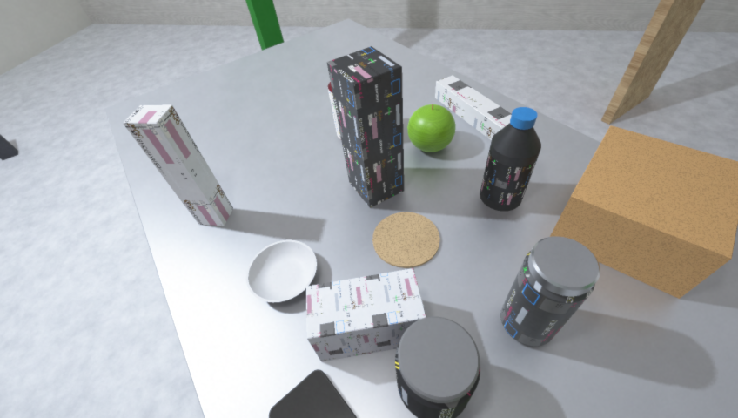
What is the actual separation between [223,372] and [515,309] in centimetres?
34.1

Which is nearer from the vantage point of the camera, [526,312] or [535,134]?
[526,312]

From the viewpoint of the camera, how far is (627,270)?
43.4 centimetres

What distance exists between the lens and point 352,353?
0.40 m

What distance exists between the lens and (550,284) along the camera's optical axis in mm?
299

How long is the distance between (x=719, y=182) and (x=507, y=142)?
24.6 centimetres

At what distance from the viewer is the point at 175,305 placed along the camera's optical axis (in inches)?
18.48

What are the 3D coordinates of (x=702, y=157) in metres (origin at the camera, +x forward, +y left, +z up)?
(0.438, -0.426, 0.066)

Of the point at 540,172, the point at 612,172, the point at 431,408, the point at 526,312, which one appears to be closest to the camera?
the point at 431,408

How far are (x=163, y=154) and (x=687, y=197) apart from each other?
642 mm

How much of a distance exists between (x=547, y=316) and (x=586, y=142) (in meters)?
0.41

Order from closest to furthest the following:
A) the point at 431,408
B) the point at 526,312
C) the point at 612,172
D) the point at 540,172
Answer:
the point at 431,408, the point at 526,312, the point at 612,172, the point at 540,172

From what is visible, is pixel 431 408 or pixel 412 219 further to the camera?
pixel 412 219

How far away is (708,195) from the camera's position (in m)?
0.40

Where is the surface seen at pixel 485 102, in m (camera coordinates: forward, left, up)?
(0.647, -0.219, 0.201)

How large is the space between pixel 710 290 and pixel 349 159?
493 millimetres

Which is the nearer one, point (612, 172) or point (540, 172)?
point (612, 172)

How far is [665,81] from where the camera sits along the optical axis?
182.3 centimetres

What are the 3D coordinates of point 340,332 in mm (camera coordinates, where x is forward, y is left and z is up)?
(348, 29, -125)

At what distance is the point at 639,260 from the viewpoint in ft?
1.36

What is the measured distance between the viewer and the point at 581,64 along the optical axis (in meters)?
2.01

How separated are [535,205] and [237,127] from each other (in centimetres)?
60.2

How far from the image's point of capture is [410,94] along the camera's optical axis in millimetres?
759
